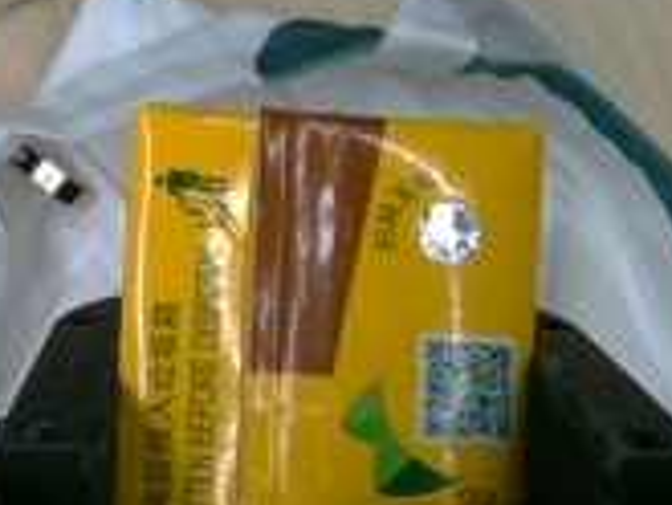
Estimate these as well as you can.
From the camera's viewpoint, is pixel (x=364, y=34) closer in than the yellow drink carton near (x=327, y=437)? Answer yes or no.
No.

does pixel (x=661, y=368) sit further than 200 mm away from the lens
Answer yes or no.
Yes.

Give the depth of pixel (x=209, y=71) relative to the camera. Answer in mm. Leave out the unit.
243

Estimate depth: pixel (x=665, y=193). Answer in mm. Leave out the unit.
262

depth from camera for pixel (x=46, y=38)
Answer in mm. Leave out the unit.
298

